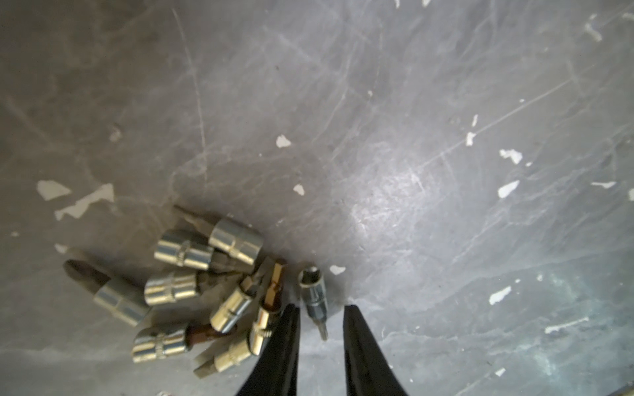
Q1. Estimate depth: the spot at pixel x=475, y=108.
A1. about 3.4 inches

Q2. Distance of the spot at pixel x=465, y=42 relative to the desktop at x=411, y=137?
A2. about 1.4 inches

Q3. Please give distance of the spot at pixel x=129, y=378 from the spot at pixel x=277, y=254.
A3. about 3.7 inches

Q4. Depth to the desktop at x=411, y=137, please.
A4. about 3.4 inches

